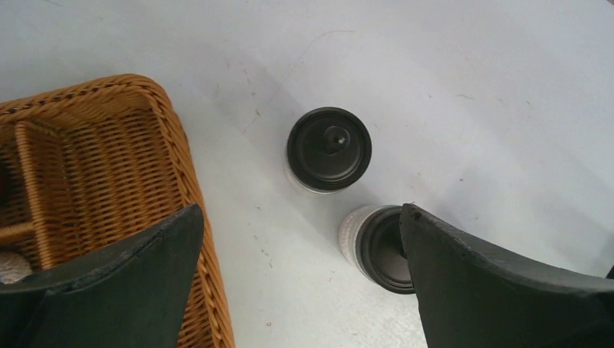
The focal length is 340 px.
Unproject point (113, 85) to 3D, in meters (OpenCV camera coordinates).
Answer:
(-0.165, -0.076, 0.285)

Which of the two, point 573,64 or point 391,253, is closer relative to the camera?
point 391,253

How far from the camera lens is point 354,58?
365 mm

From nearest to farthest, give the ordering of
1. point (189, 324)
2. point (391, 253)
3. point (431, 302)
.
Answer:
point (431, 302) < point (391, 253) < point (189, 324)

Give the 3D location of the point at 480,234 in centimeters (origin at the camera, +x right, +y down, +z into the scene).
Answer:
(18.2, 6.4, 35.3)

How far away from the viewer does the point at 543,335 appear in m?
0.062

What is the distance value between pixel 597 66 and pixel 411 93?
222 millimetres

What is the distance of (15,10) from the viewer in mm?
348

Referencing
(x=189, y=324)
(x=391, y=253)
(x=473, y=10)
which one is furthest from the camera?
(x=473, y=10)

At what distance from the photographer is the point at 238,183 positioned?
34.3cm

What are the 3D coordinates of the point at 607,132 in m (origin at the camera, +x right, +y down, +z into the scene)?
(0.335, -0.046, 0.374)

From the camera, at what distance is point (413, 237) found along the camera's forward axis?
0.425 feet

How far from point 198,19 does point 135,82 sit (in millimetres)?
119

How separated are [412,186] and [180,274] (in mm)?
282

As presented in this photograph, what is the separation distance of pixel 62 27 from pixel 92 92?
13.1 centimetres

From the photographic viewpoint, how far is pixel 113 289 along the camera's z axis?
7.8cm

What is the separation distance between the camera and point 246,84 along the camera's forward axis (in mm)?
354

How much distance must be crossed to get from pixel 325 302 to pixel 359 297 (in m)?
0.034

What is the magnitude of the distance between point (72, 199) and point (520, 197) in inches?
17.99

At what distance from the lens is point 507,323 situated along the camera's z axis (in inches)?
2.82

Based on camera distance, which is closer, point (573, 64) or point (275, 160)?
point (275, 160)

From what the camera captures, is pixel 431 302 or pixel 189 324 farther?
pixel 189 324

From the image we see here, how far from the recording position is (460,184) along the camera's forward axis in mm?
358
